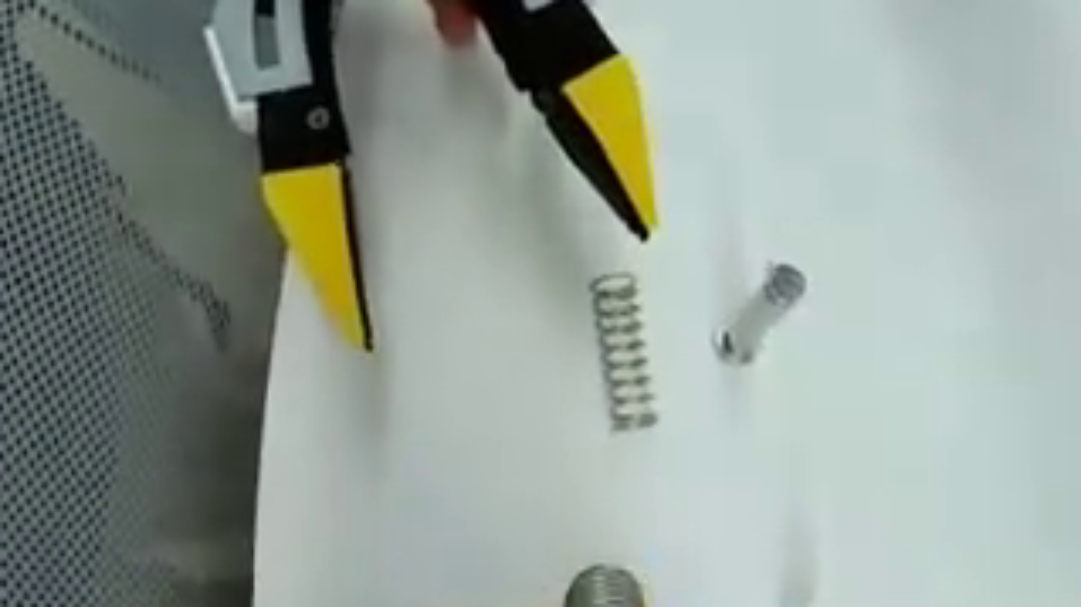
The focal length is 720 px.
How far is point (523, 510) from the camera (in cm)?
22.5
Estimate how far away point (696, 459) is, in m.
0.231
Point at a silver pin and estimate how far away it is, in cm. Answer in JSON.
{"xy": [781, 289], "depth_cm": 18.9}
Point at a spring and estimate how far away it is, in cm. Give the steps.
Position in the image: (615, 293)
Endpoints: (612, 276), (634, 427)
Span in the image = sqrt((634 - 612)**2 + (427 - 276)**2) = 153 px
Physical span ~ 5.3 cm
Depth = focal length * physical span / span in the image = 720 * 5.3 / 153 = 24.9 cm
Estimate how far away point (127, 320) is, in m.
0.223
